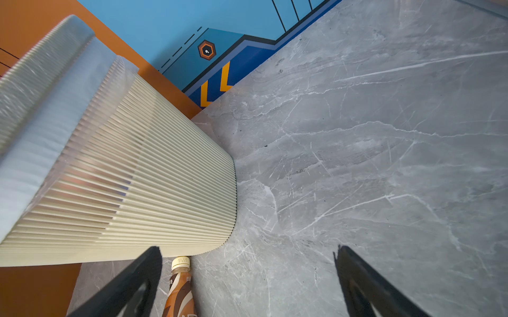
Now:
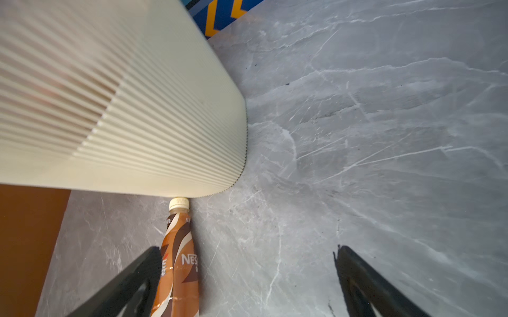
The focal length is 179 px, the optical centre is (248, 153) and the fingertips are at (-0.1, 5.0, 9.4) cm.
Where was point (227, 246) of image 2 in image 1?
[224, 303]
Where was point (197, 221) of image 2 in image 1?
[197, 279]
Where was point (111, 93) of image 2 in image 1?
[127, 184]
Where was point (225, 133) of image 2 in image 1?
[216, 195]
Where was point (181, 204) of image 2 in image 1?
[182, 263]
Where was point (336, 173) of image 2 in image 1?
[309, 224]
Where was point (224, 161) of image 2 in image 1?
[217, 219]
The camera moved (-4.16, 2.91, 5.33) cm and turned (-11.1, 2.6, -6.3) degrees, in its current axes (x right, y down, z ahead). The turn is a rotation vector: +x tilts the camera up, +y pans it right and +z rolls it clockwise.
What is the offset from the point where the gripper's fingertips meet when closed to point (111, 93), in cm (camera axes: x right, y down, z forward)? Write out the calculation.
Same point in image 1: (127, 184)
Lens distortion: small, but non-square pixels can throw off triangulation
Estimated depth: about 11.9 cm
Right of the camera: about -9.1 cm
Down from the camera: about -3.8 cm
Offset = (right, down, depth) - fingertips = (-9.1, -3.8, 11.9) - (-0.1, 5.0, 9.4) = (-9.0, -8.8, 2.5) cm
Between the fingers? no
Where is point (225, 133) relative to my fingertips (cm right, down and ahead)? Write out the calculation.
Same point in image 1: (216, 195)
Lens distortion: small, but non-square pixels can throw off triangulation
Estimated depth: about 24.1 cm
Right of the camera = (x - centre x) * depth / focal length = (225 - 248) * 24.1 / 179 = -3.1 cm
Down from the camera = (y - centre y) * depth / focal length = (133 - 153) * 24.1 / 179 = -2.7 cm
Offset = (right, down, depth) - fingertips = (-3.1, -2.7, 24.1) - (-0.1, 5.0, 9.4) = (-3.0, -7.7, 14.7) cm
Between the fingers? no
